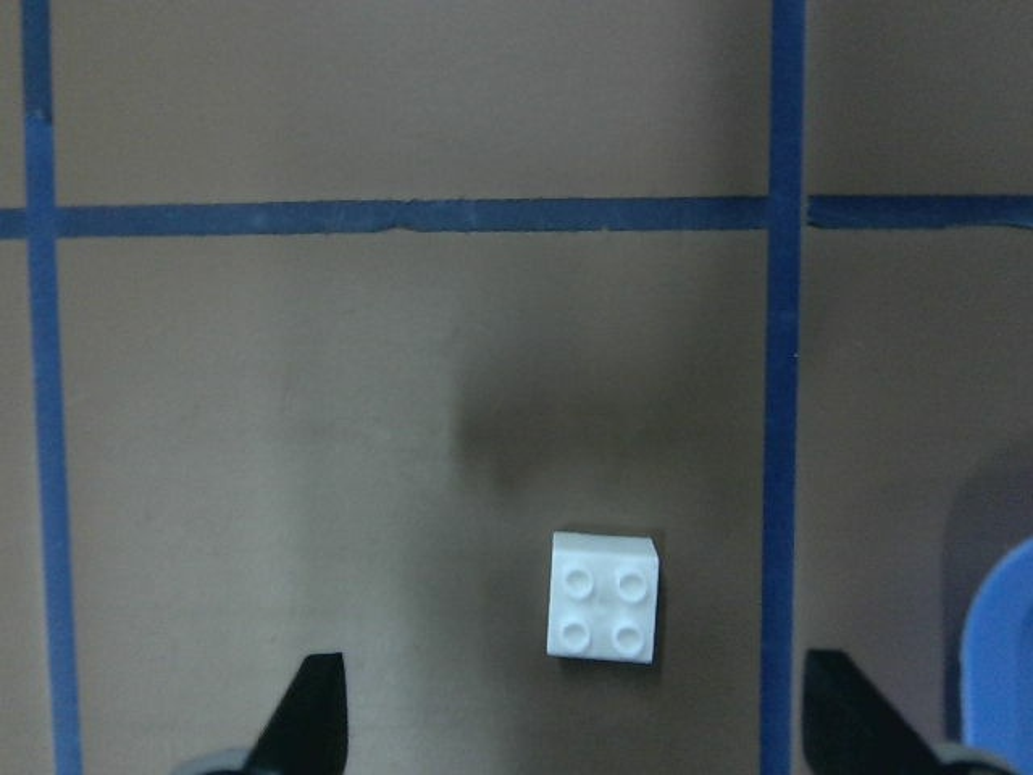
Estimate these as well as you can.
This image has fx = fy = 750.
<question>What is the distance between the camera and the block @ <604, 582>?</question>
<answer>224 mm</answer>
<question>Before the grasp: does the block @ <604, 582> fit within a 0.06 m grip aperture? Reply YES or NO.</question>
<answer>YES</answer>
